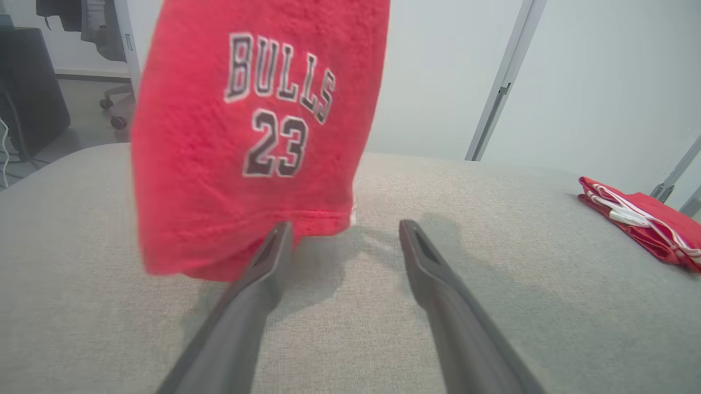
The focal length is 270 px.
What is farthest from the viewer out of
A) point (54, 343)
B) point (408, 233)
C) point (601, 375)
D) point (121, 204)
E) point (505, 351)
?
point (121, 204)

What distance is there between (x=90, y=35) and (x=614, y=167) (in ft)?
8.090

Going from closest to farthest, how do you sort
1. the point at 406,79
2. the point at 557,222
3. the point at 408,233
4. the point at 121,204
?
the point at 408,233 → the point at 121,204 → the point at 557,222 → the point at 406,79

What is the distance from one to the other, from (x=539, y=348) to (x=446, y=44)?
71.6 cm

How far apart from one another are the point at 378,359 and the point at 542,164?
1051 mm

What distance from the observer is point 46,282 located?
8.01 inches

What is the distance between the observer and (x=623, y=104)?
2.851 feet

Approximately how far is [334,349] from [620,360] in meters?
0.249

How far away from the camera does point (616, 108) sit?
87.4 centimetres

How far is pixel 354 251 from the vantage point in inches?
10.64

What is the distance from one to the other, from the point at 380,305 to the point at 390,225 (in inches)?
4.07

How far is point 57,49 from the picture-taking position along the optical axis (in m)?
2.084

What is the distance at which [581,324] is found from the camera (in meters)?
0.239

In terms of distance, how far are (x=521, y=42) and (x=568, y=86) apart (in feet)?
0.800

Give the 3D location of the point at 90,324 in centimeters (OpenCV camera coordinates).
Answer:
(-18.1, 9.4, 18.3)

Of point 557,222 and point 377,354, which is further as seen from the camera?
point 557,222

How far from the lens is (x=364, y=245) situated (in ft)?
0.914

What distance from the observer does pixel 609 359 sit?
219mm

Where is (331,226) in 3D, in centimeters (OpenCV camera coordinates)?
(-1.2, 2.5, 18.9)

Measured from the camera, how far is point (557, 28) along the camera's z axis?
0.714 m

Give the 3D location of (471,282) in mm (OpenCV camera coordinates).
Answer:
(118, 87, 257)

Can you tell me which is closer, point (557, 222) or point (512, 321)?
point (512, 321)
